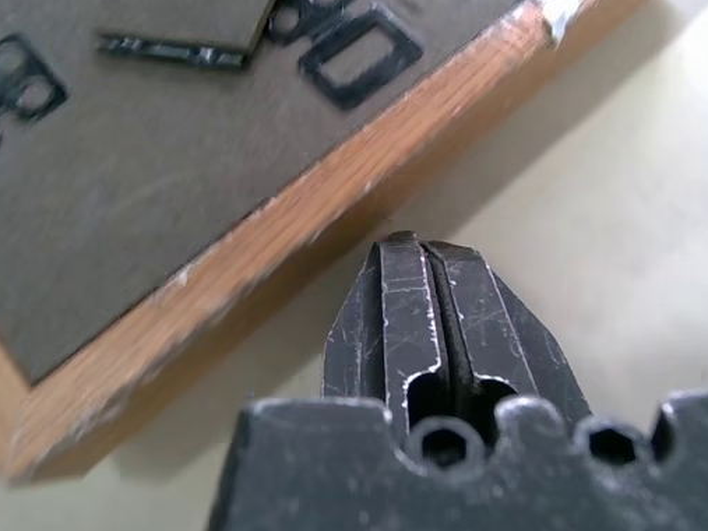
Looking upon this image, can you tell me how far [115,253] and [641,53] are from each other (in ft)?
0.392

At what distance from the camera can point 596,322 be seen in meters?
0.106

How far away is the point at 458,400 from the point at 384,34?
0.069m

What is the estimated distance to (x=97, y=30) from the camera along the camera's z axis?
10.9cm

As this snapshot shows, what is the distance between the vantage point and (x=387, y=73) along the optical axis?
0.097m

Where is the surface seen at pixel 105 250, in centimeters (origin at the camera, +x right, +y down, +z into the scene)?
(-4.2, -0.3, 9.5)

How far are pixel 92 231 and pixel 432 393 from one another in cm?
6.6

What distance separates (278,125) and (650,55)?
8.8 cm

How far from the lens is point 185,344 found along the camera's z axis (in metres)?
0.088

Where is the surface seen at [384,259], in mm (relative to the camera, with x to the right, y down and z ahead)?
(5, -1, 90)

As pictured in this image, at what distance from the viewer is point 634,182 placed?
0.372 ft

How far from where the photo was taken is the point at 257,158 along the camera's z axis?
0.095m

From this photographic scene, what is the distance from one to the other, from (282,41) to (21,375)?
7.1 centimetres

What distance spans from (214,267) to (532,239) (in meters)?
0.064

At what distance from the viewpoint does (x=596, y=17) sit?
0.327 ft

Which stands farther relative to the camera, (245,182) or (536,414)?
(245,182)

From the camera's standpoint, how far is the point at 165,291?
8.9 centimetres

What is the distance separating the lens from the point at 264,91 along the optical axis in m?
0.099

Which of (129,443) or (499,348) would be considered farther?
(129,443)

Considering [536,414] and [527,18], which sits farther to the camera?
[527,18]

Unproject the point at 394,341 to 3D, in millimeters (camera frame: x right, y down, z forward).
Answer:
(5, 9, 68)
